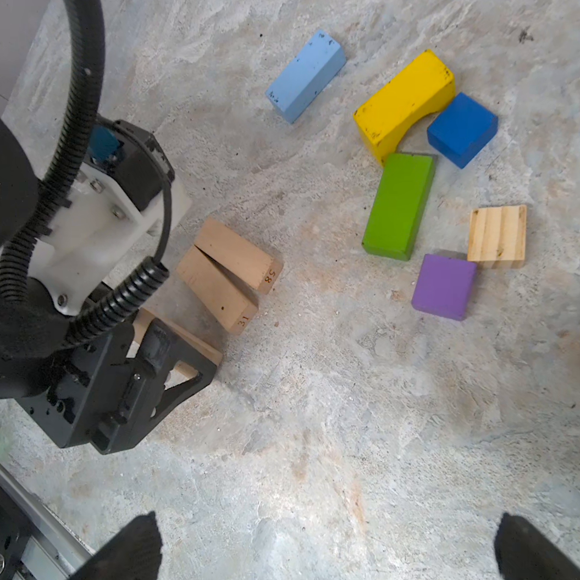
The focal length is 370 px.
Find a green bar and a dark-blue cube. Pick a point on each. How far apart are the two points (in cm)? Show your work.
Green bar: at (405, 184), depth ≈ 23.2 cm
Dark-blue cube: at (463, 127), depth ≈ 22.3 cm
Difference in the image plane ≈ 4.5 cm
Depth difference = 23.2 − 22.3 = 0.9 cm
Distance = √(difference in the image plane² + depth difference²) = √(4.5² + 0.9²) = 4.6 cm
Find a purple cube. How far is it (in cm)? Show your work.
Location: (445, 276)
Opposite edges: (437, 314), (451, 258)
Apparent size = √((451 − 437)² + (314 − 258)²) = 58 px
Actual size ≈ 3.2 cm
Distance = focal length × actual size ÷ apparent size = 370 × 3.2 ÷ 58 = 20.4 cm
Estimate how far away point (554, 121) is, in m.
0.219
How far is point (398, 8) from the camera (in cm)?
27.6
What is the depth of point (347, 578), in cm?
21.9
